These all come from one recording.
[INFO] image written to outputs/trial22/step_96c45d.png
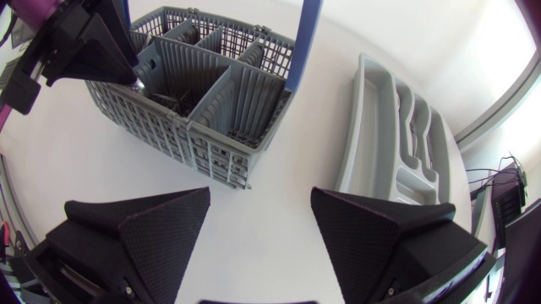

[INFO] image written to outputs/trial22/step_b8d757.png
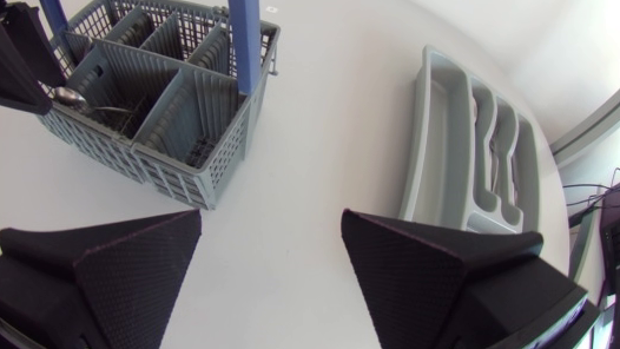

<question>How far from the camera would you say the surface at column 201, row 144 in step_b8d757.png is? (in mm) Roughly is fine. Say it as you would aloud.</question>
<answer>two hundred sixty-one millimetres</answer>
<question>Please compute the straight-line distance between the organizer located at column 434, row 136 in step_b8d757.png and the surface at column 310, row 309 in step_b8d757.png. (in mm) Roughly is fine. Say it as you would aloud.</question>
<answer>two hundred eighty-eight millimetres</answer>
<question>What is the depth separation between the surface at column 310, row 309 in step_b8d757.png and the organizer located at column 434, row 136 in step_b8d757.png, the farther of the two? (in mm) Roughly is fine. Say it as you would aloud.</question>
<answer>one hundred twenty-one millimetres</answer>
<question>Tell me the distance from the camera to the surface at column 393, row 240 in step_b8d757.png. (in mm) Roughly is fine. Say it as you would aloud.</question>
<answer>eighty millimetres</answer>
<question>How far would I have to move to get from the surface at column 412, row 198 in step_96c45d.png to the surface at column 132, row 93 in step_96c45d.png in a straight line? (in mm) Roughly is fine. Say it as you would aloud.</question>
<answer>four hundred thirteen millimetres</answer>
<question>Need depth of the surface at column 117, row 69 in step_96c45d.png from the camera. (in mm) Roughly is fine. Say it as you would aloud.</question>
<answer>one hundred seven millimetres</answer>
